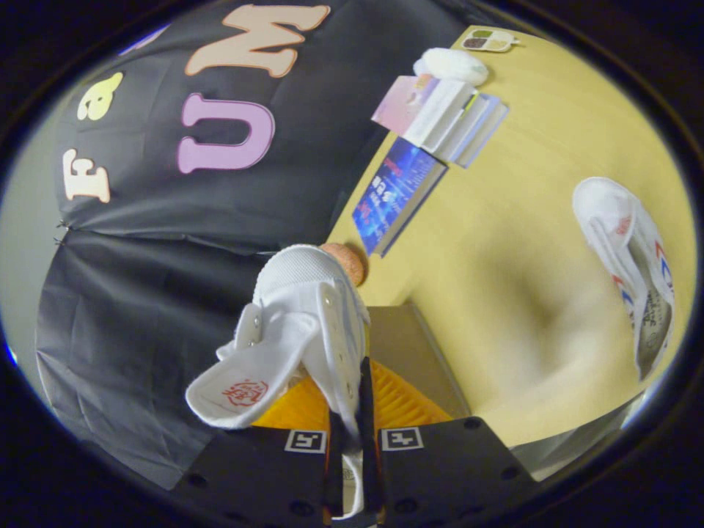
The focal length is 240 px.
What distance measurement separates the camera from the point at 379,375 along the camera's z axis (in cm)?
12.0

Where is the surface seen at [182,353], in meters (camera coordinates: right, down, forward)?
(-0.528, 0.311, 0.564)

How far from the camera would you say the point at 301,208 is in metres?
0.841

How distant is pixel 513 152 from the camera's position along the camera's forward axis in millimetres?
264

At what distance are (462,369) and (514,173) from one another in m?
0.346

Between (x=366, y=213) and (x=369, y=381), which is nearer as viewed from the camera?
(x=369, y=381)

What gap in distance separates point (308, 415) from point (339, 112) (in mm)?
770

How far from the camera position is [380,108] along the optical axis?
1.462 feet

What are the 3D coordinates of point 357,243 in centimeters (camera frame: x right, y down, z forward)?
(1.5, -6.3, 64.8)

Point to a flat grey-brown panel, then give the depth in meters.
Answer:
[419, 352], 0.327 meters

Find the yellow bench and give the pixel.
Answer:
[537,242]

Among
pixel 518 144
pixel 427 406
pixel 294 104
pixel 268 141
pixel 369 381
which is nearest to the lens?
pixel 427 406

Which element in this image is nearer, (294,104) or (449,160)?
(449,160)

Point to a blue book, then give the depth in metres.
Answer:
(397, 194), 0.457 metres

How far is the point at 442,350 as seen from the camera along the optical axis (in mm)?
347

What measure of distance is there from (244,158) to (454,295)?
0.725 metres

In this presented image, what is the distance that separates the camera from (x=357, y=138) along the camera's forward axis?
2.196 feet

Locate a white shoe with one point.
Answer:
(295, 323)

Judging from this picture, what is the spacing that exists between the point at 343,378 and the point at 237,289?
0.806 m

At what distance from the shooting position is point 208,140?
0.546 metres

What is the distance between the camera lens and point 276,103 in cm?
51.1
